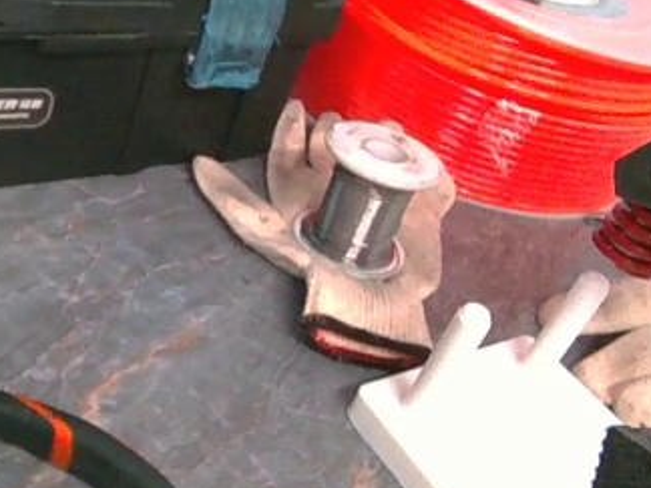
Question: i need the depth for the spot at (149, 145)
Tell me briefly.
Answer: Depth: 43.4 cm.

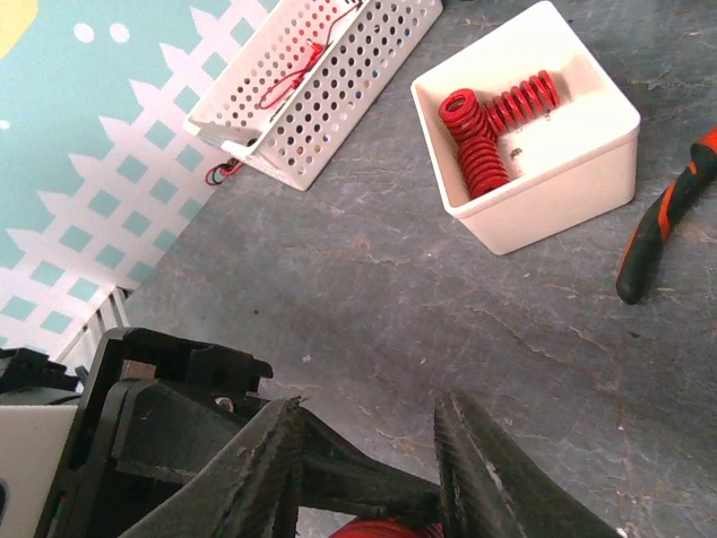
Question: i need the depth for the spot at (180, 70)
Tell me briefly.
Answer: Depth: 56.5 cm.

